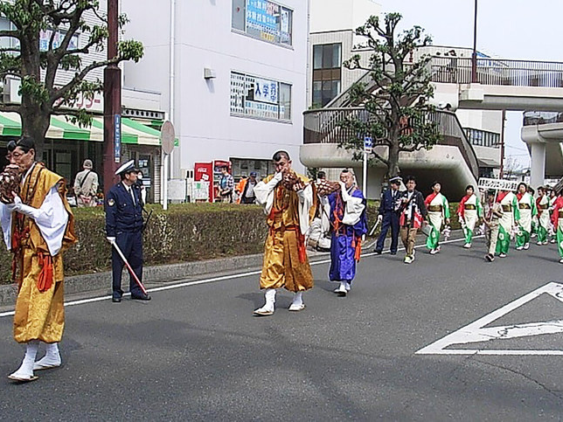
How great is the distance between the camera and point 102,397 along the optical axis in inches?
205

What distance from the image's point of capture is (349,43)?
152 feet

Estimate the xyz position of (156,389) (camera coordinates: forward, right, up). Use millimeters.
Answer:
(5421, -941, -1347)

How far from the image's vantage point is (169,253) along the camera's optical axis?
12.2 metres

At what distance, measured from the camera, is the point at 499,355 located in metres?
6.61

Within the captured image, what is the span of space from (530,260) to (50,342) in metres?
11.7

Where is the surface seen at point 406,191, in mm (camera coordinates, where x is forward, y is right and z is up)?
(15588, 2705, 418)

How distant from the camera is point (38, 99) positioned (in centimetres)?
1087

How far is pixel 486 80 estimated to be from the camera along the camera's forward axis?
2605 centimetres

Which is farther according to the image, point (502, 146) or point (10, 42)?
point (502, 146)

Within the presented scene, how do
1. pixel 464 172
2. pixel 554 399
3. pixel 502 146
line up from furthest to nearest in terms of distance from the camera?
pixel 502 146 → pixel 464 172 → pixel 554 399

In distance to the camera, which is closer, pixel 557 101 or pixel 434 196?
pixel 434 196

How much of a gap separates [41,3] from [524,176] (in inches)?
2123

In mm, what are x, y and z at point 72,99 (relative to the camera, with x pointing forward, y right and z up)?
(12420, -3609, 1937)

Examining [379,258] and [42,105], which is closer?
[42,105]

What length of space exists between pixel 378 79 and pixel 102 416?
60.3ft

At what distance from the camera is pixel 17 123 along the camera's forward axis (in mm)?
17559

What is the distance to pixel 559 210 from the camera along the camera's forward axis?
15488 mm

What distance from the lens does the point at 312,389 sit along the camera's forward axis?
546 centimetres

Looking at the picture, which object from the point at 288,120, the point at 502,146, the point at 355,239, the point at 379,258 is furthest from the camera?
the point at 502,146

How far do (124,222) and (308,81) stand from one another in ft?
78.3

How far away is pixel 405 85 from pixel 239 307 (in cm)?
1526

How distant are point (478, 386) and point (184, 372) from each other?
7.72 ft
